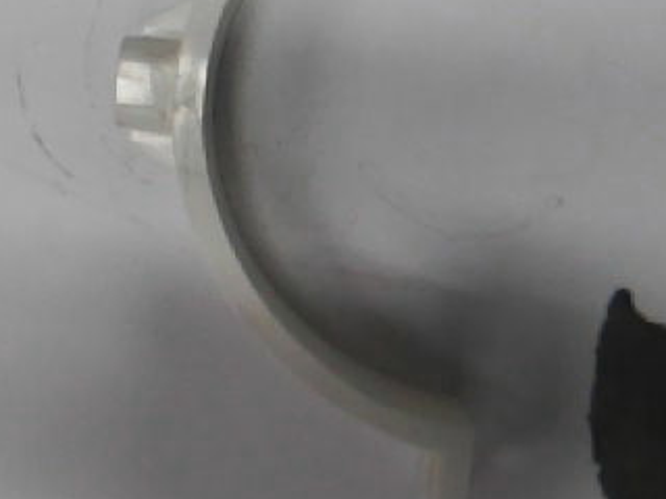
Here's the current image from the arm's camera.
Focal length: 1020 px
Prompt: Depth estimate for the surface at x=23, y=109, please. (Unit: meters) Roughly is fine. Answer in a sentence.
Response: The surface at x=23, y=109 has a depth from the camera of 0.20 m.

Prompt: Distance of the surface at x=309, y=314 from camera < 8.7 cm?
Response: No

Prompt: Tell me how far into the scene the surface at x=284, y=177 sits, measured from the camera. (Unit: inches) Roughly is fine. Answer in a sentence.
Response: The z-distance from the camera to the surface at x=284, y=177 is 8 in.

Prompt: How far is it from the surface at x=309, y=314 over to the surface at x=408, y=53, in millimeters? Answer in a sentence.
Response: Measured in 3D, the distance from the surface at x=309, y=314 to the surface at x=408, y=53 is 56 mm.

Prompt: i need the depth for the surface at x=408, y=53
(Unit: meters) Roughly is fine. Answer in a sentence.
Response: The surface at x=408, y=53 is at a depth of 0.20 m.

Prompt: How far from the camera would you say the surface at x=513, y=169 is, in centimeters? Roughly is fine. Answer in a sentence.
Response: Measured from the camera, the surface at x=513, y=169 is 20 cm away.

